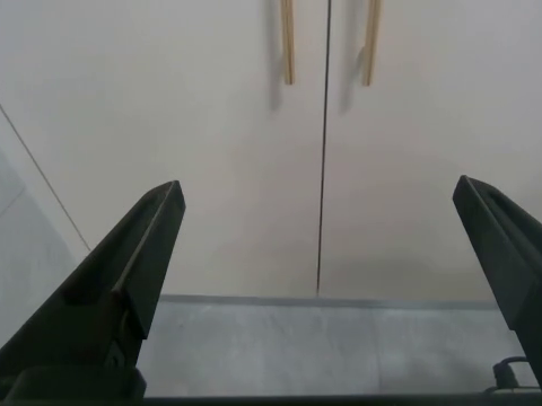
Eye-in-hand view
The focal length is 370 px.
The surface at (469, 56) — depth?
Maybe 37.5 cm.

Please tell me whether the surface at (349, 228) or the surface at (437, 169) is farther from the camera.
The surface at (349, 228) is further away.

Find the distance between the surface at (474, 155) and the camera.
It's about 45.9 cm away.

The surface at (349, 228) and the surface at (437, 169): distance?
Roughly 16.2 cm.

